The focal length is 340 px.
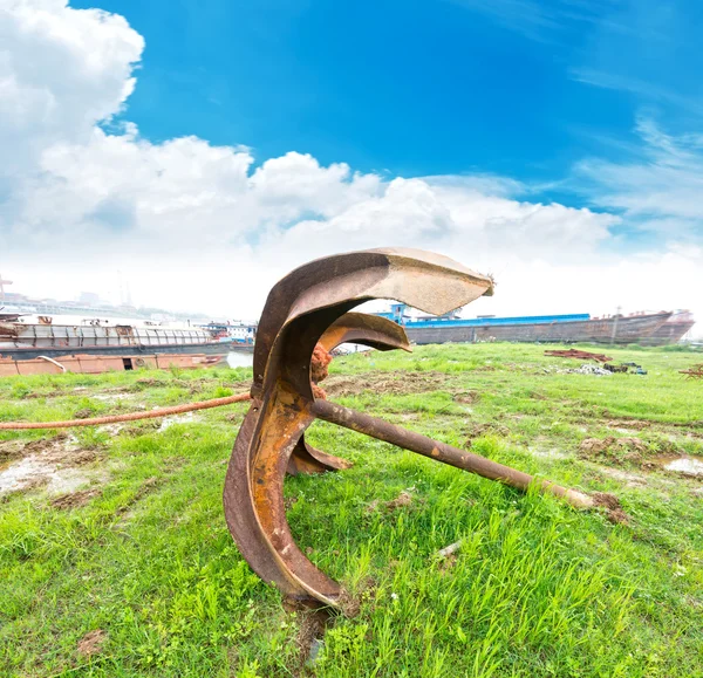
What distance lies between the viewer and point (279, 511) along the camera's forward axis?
194 centimetres

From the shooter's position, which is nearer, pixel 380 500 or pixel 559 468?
pixel 380 500

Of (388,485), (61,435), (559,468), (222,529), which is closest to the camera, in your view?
(222,529)

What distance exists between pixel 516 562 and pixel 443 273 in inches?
73.6

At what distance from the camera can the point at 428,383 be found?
8.16m

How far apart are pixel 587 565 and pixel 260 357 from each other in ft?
8.01

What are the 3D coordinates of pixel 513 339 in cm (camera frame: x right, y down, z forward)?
(1804, 0, 3725)

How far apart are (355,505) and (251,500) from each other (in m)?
1.10

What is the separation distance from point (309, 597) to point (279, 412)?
3.37 ft

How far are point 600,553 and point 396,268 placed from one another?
8.10 ft

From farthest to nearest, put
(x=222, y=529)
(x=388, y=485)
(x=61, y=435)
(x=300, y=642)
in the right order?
(x=61, y=435), (x=388, y=485), (x=222, y=529), (x=300, y=642)

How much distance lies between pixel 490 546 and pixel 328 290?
196 centimetres

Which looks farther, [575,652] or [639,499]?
[639,499]

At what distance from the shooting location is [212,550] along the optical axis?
6.97ft

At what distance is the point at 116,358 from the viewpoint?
14719 mm

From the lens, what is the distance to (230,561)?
2.00m

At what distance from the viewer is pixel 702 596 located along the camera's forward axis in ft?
6.64

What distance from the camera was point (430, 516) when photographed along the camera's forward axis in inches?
95.0

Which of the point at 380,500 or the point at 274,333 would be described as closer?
the point at 274,333

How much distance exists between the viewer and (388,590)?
70.9 inches

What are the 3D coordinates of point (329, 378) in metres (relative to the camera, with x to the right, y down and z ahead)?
(-0.57, 1.05, 8.84)

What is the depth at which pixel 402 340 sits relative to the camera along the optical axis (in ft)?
8.77

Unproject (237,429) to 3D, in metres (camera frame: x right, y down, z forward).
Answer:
(-1.58, 1.24, 4.62)
